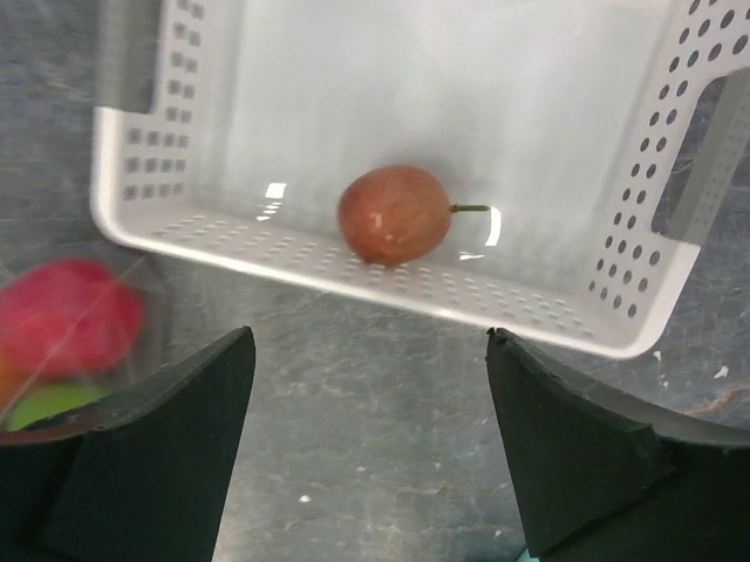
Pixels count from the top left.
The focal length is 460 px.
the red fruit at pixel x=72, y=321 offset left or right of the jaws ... 7.0 in left.
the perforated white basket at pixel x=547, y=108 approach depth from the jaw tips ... 7.1 in.
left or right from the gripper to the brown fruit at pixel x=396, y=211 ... Right.
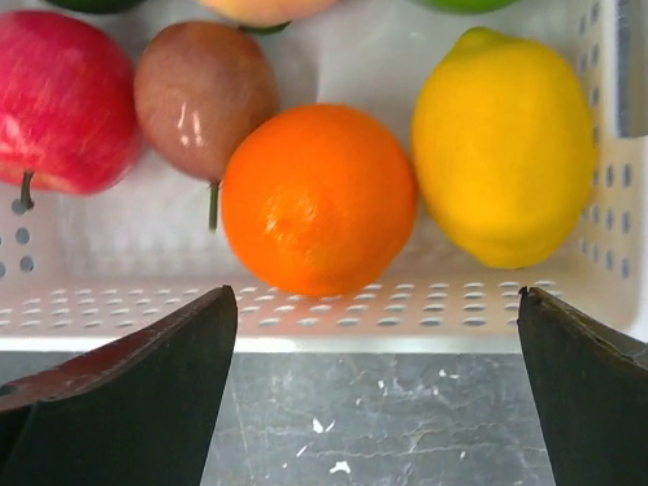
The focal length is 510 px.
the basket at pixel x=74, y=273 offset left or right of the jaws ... 6.6 in left.
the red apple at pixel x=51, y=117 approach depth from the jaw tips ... 2.9 in.
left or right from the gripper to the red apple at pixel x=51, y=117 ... Left.
